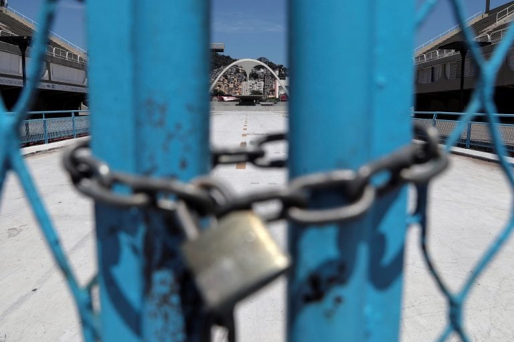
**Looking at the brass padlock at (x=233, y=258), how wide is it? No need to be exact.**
2 in

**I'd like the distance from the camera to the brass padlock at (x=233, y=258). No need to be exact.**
13 in

